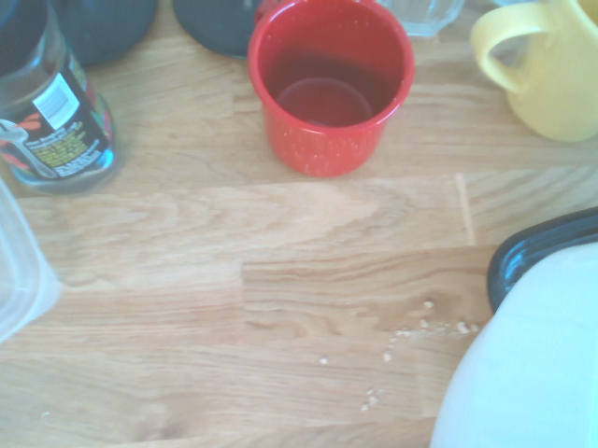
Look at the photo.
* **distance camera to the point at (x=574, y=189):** 0.36 m.
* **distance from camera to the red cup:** 0.37 m.
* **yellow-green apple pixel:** Not in the image.
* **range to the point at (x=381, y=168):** 0.36 m.
